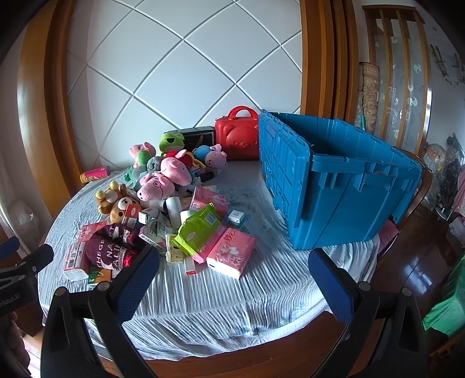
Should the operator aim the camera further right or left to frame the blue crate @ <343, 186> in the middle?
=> Right
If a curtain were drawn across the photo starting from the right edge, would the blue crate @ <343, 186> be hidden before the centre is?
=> Yes
